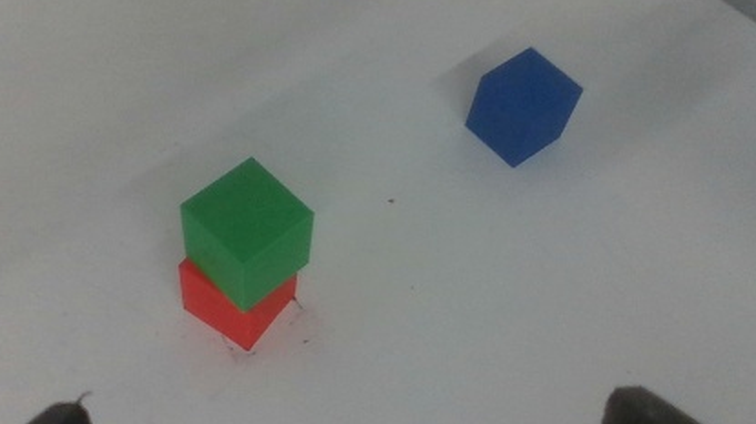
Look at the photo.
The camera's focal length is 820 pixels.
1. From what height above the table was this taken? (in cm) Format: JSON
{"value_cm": 45.0}
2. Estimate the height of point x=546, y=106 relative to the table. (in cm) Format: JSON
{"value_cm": 5.0}
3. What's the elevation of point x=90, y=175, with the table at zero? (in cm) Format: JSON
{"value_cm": 0.0}
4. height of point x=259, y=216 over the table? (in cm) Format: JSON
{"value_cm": 9.7}
